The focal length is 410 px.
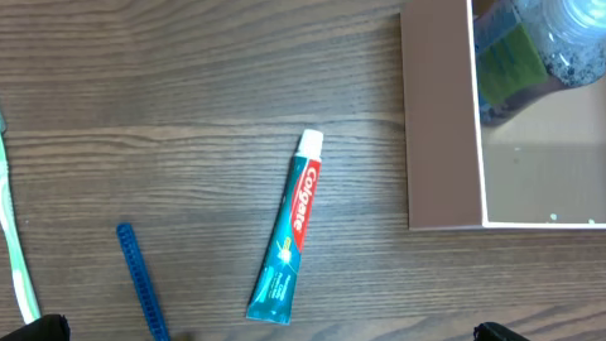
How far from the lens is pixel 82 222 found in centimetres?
29.6

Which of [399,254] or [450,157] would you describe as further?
[399,254]

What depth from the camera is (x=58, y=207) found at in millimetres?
296

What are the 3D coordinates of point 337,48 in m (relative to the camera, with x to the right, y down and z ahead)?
(0.028, -0.101, 0.348)

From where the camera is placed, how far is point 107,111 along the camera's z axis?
0.313 metres

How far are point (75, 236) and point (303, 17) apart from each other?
0.829ft

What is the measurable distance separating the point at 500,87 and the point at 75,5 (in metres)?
0.333

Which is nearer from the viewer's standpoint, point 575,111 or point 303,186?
point 303,186

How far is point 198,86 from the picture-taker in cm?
32.7

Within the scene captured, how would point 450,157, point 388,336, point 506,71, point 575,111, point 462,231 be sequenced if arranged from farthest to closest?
point 575,111 → point 462,231 → point 388,336 → point 506,71 → point 450,157

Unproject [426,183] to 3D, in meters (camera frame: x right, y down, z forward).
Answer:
(0.089, 0.010, 0.305)

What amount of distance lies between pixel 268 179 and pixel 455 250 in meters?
0.159

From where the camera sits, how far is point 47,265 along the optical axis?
0.943 ft

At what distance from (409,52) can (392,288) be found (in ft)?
0.617

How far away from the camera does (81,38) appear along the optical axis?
32.0cm

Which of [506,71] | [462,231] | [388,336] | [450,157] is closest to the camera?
[450,157]

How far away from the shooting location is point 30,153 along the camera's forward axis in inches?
11.79

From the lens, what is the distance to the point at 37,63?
312 mm

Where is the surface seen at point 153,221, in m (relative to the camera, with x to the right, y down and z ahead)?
(-0.114, 0.039, 0.304)

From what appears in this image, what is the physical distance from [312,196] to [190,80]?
0.135 meters

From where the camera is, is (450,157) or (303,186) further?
(303,186)

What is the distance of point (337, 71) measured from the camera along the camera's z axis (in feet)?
1.131

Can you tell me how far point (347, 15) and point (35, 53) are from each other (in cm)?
25.5
